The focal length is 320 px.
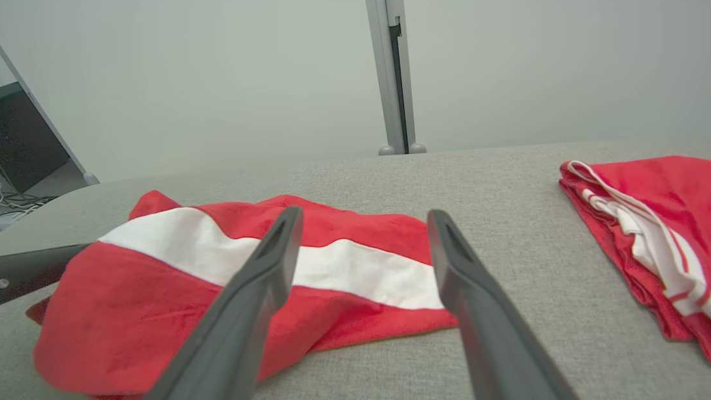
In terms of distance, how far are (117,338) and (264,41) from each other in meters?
0.635

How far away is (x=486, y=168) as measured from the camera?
0.351 metres

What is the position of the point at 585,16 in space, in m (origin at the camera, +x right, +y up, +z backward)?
(0.388, 0.311, -0.504)

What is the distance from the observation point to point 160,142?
34.46 inches

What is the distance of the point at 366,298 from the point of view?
0.676 ft

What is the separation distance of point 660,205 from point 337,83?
58.2 centimetres

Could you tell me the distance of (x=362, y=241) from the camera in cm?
22.8

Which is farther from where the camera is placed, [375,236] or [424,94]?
[424,94]

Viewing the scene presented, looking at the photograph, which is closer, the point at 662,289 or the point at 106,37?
the point at 662,289

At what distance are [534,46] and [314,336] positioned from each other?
61.3 centimetres

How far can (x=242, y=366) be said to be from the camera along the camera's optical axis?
0.062 m

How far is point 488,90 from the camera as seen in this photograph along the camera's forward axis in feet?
2.000

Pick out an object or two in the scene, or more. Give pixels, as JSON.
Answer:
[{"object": "garment", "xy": [215, 287]}]

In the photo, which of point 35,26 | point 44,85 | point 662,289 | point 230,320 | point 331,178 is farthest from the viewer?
point 44,85

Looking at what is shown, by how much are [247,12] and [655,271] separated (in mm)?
731

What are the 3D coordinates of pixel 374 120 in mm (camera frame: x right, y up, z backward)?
(42, 177, -697)

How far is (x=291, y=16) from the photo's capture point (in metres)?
0.614

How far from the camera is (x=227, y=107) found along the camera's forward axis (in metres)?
0.763
